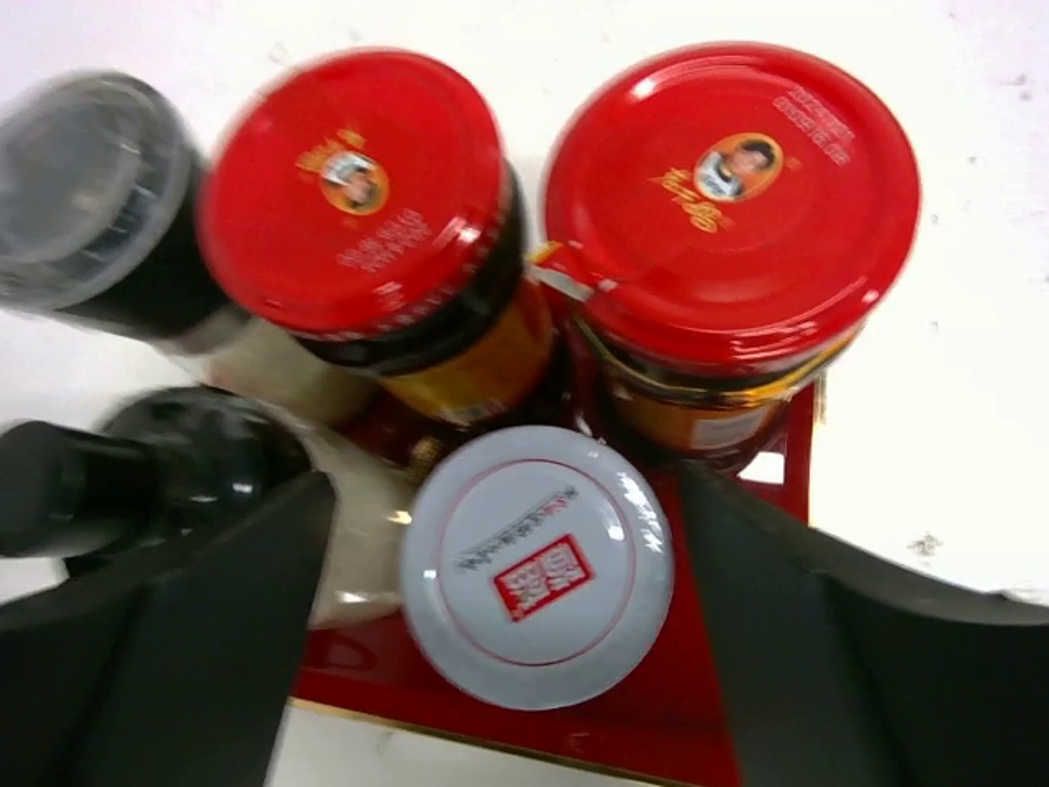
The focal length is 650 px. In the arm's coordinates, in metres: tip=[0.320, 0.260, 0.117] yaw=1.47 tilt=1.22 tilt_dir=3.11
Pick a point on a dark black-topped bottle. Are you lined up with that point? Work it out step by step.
Dark black-topped bottle: at (184, 459)
Going straight down, the gripper lands at: (505, 482)
Offset right in the image ~ -0.066 m
Offset up in the image ~ 0.003 m
Image right, in the arm's axes = (cos(yaw), sin(yaw)) = (cos(1.47), sin(1.47)) = (0.101, 0.995)
Image up, in the arm's axes = (-sin(yaw), cos(yaw)) = (-0.995, 0.101)
Move = offset right * image right + offset up * image up = -0.066 * (0.101, 0.995) + 0.003 * (-0.995, 0.101) = (-0.010, -0.065) m
New position = tip + move = (0.320, 0.260) + (-0.010, -0.065) = (0.310, 0.195) m
Distance to move = sqrt((-0.010)**2 + (-0.065)**2) = 0.066 m
Lined up (within 0.02 m)? 0.066 >= 0.02, so no
